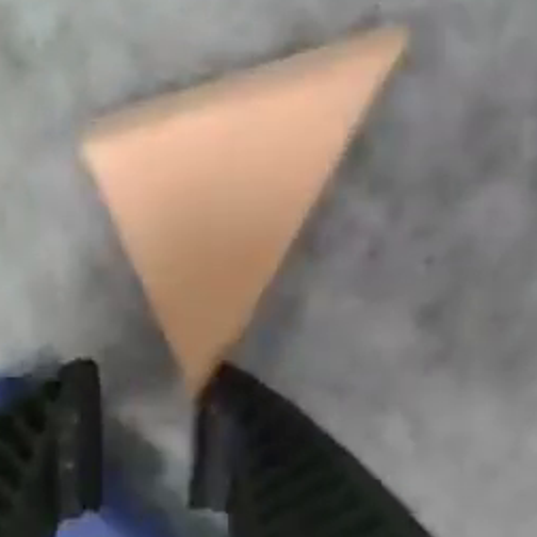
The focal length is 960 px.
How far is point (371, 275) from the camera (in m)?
0.115
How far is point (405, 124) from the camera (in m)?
0.107
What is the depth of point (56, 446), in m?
0.110
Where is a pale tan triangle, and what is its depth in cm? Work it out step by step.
Location: (212, 175)
Edges: (125, 113), (306, 216)
Size in pixels = √((306 - 125)² + (216 - 113)²) = 208 px
Actual size ≈ 2.3 cm
Distance from the camera = focal length × actual size / size in pixels = 960 × 2.3 / 208 = 10.6 cm
